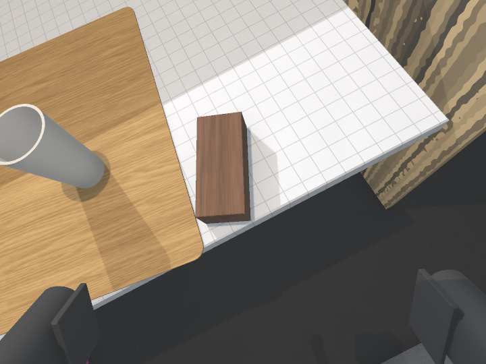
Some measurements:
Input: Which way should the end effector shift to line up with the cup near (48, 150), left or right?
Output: Left.
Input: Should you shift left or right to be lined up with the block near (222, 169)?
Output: Left.
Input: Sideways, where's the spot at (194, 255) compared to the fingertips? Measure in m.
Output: Left 0.056 m.
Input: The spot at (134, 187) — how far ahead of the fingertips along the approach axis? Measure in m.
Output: 0.275 m.
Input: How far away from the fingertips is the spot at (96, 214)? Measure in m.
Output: 0.334 m.
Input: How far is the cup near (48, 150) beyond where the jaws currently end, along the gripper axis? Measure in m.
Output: 0.214 m.
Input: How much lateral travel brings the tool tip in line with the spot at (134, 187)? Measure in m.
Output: Left 0.137 m.
